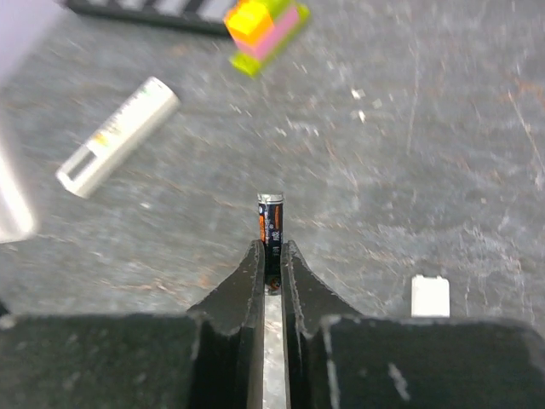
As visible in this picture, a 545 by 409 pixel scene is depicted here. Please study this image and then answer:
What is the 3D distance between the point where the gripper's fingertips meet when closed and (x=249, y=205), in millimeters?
178

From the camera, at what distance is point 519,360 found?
0.104 ft

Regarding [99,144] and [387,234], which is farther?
[99,144]

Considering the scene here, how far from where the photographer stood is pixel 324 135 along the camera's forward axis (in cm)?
32.9

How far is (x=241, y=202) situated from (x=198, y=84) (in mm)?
160

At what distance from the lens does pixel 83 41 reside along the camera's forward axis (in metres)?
0.52

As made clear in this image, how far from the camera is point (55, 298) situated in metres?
0.35

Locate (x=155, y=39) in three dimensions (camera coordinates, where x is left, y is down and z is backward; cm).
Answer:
(14.7, -20.7, -46.3)

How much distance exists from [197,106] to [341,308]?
34.8cm

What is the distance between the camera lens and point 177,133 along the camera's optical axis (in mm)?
387

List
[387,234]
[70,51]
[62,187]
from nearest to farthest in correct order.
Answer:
[387,234] → [62,187] → [70,51]

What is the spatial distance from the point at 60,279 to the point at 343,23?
382 millimetres

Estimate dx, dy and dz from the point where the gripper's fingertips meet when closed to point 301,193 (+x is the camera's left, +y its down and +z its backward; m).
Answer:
(-0.024, -0.026, -0.164)

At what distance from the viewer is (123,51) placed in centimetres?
47.4

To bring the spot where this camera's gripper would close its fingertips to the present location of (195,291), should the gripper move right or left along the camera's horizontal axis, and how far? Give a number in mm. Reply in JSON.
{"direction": "left", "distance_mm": 65}

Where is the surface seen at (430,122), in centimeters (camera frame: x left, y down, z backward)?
(-13.1, -6.8, -30.1)

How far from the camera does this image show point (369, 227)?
28.4cm

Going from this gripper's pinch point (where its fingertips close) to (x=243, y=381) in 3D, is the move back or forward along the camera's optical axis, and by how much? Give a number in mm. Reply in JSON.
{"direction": "back", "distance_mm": 93}

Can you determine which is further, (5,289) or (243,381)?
(5,289)

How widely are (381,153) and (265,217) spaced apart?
0.20 metres

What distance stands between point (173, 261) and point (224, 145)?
120 mm

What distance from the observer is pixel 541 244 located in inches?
9.53

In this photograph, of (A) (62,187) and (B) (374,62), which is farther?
(A) (62,187)

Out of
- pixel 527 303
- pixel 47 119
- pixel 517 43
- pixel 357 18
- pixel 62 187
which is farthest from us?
pixel 47 119

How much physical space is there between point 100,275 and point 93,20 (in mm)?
388

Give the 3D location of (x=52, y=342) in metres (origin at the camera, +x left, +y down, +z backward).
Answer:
(0.020, 0.012, -0.033)

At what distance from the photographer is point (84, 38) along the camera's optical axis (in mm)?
515
